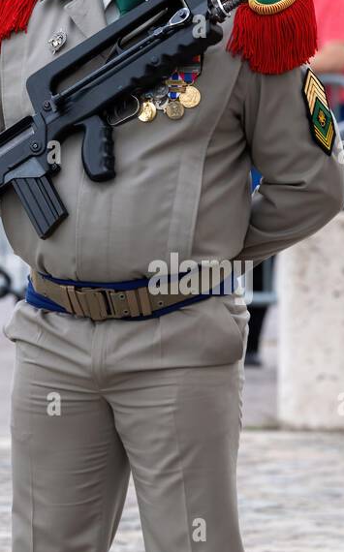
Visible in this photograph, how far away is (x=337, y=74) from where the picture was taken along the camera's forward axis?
11434 mm

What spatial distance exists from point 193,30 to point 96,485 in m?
0.87

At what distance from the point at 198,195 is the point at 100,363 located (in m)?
0.36

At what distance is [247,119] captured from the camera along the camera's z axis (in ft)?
15.0

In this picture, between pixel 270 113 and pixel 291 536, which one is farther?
pixel 291 536

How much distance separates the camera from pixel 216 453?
455cm

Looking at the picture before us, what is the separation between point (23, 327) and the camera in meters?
4.68

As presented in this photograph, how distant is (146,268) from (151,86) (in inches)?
13.1

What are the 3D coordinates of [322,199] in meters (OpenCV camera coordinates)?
(0.28, -0.15, 4.66)

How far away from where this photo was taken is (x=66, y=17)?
4642 millimetres

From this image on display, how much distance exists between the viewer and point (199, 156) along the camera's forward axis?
4513 millimetres

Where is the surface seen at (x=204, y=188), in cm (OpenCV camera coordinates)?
(6, -16, 452)

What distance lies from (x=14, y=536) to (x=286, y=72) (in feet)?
3.31

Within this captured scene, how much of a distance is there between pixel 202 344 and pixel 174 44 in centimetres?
55

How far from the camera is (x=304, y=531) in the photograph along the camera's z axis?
8145 millimetres

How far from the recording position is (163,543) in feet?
14.9

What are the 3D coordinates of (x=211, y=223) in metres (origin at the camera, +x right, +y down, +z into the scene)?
(0.07, -0.10, 4.53)

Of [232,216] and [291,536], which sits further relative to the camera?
[291,536]

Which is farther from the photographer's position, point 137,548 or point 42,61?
point 137,548

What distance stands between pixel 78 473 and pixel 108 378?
20 centimetres

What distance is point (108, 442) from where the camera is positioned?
4625 mm
